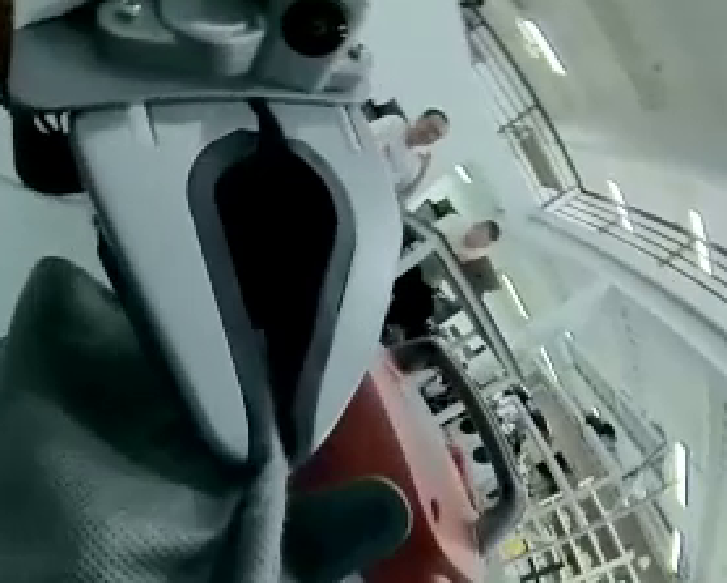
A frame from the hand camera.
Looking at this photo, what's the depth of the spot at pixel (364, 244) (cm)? 12 centimeters, roughly.
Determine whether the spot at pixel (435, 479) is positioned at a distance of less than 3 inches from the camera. no
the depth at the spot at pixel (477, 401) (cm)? Roughly 27 centimeters from the viewpoint.
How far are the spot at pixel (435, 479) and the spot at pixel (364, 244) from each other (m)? About 0.12 meters.
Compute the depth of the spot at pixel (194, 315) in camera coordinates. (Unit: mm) Estimated at 82 millimeters.
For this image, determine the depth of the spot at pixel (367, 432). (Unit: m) Depth: 0.15 meters.
